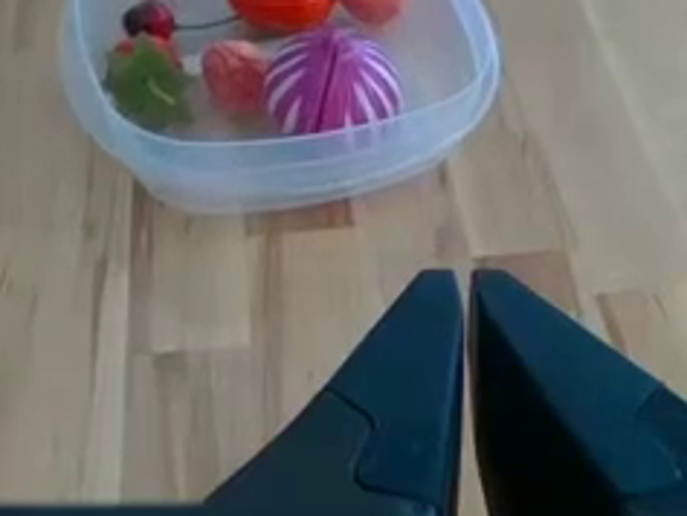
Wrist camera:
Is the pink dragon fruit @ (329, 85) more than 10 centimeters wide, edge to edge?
No.
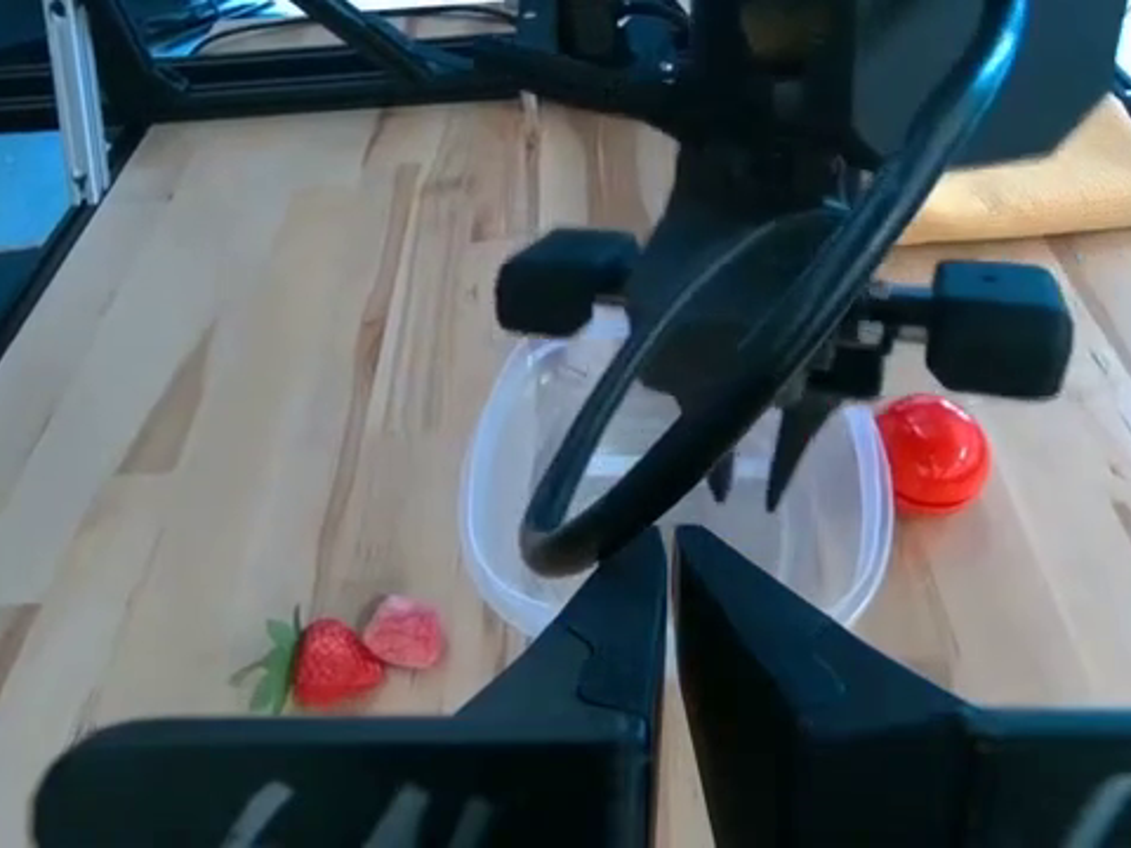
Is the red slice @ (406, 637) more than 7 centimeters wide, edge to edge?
No.
